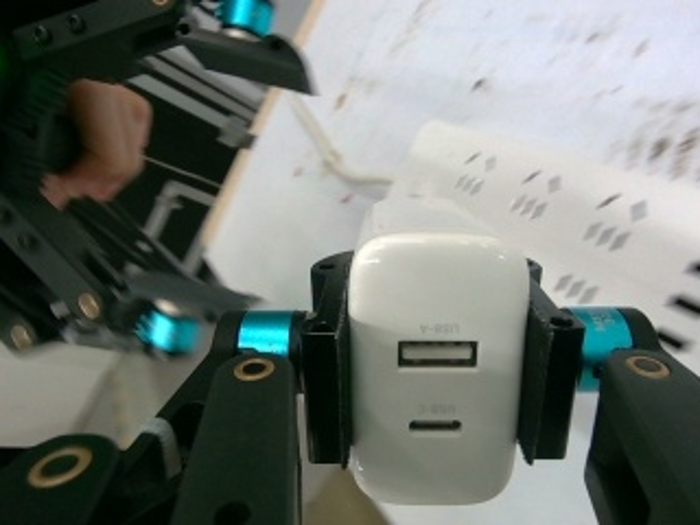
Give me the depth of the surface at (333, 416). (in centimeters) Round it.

The surface at (333, 416) sits about 8cm away.

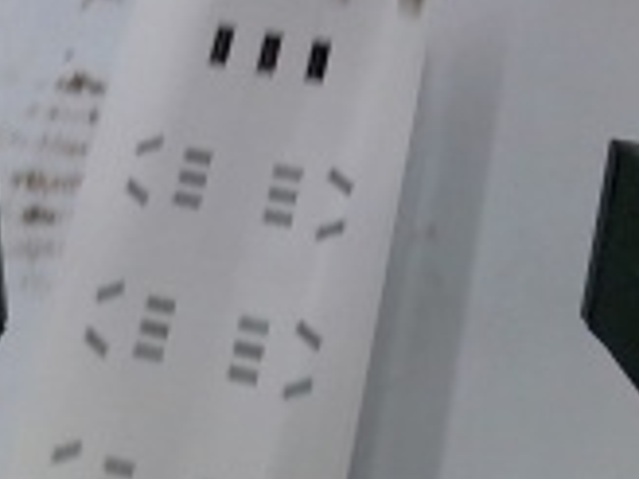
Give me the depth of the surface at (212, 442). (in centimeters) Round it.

The surface at (212, 442) sits about 21cm away.

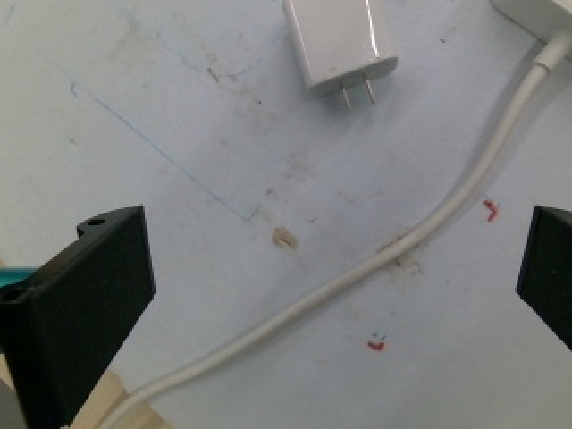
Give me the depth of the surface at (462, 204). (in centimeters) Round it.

The surface at (462, 204) sits about 20cm away.

